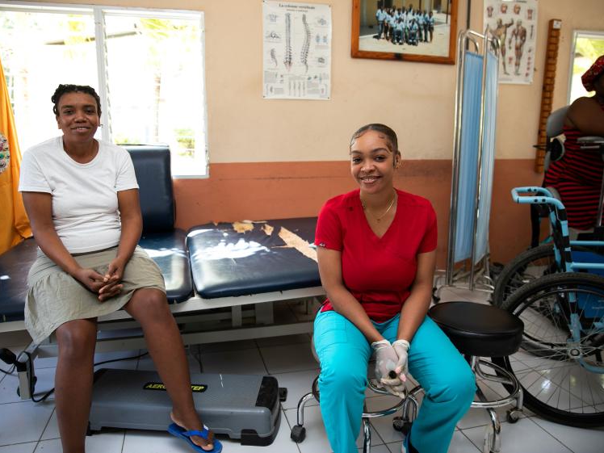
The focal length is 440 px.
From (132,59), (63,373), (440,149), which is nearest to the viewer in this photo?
(63,373)

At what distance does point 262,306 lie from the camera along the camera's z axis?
2.20 metres

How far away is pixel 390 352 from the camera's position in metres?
1.41

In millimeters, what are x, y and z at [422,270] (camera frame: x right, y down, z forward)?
(428, 155, 1596)

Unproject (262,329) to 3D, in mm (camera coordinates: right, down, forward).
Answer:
(-194, 501, 2147)

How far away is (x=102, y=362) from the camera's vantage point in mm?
2299

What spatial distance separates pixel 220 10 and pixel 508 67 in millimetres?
2407

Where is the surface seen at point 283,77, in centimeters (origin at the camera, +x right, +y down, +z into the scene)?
(-14, -109, 325)

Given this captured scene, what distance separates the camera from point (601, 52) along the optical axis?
4063 mm

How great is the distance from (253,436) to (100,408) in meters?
0.61

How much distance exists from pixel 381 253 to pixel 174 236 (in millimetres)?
1673

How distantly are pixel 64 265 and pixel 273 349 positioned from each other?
1.23 meters

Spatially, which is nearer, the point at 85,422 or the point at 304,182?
the point at 85,422

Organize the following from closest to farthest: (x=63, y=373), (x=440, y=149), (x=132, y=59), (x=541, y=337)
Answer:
1. (x=63, y=373)
2. (x=541, y=337)
3. (x=132, y=59)
4. (x=440, y=149)

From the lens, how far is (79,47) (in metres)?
2.95

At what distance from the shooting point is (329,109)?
3.42 meters

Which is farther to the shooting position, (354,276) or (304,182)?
(304,182)

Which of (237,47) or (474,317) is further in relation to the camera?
(237,47)

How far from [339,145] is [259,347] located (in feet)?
5.71

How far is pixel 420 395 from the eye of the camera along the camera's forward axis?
206cm

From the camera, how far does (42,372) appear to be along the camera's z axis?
7.20ft

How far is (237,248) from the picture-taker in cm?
247

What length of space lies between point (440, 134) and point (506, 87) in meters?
0.72
